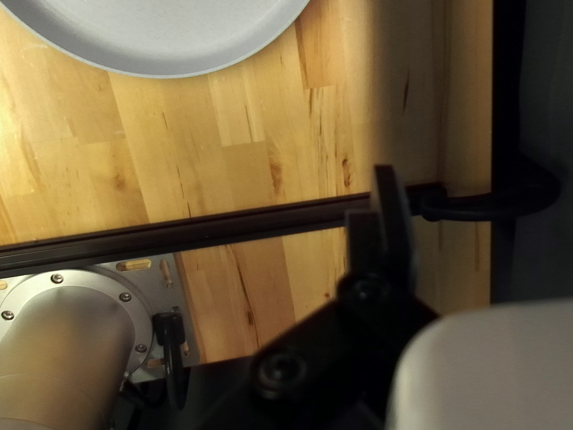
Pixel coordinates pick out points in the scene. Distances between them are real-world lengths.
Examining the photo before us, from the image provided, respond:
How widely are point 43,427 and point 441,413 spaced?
1.088 ft

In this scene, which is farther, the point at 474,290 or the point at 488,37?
the point at 474,290

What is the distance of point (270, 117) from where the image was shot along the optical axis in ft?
1.383

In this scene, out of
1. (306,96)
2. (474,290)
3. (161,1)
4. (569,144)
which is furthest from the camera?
(474,290)

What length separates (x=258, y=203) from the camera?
453mm

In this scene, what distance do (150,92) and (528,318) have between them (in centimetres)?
37.8

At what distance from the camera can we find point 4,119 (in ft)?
1.357

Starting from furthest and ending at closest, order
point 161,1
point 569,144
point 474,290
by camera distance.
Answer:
point 474,290 > point 569,144 > point 161,1

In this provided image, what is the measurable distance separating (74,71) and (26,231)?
14.0cm

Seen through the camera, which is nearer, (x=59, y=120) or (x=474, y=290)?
(x=59, y=120)

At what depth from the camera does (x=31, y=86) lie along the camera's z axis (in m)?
0.404

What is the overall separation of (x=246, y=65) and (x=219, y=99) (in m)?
0.034

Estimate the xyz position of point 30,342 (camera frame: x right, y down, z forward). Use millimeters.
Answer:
(-178, 89, 395)

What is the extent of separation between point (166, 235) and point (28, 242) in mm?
114

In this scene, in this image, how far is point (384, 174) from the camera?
133 millimetres

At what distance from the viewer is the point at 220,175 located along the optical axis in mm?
441

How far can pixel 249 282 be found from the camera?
0.484 metres

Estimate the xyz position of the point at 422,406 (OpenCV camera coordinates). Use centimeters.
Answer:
(1.7, 2.4, 6.7)

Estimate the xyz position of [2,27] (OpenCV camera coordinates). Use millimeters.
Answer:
(-197, -131, 386)

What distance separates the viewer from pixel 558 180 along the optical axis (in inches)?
17.55

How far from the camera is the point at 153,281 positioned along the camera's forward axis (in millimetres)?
477

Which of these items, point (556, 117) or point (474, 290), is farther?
point (474, 290)

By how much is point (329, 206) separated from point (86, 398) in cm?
22.6
